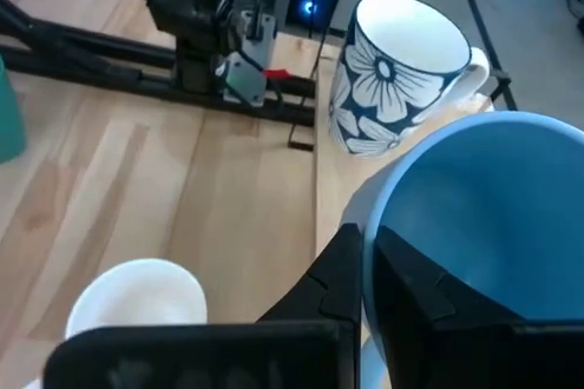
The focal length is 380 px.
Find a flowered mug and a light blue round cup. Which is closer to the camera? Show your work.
Flowered mug: at (413, 70), depth ≈ 23.1 cm
Light blue round cup: at (512, 199), depth ≈ 14.7 cm
Comparison: 14.7 < 23.1
Closer to the camera: light blue round cup
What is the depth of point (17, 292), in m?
0.321
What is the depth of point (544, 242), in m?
0.142
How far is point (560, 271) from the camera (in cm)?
13.6
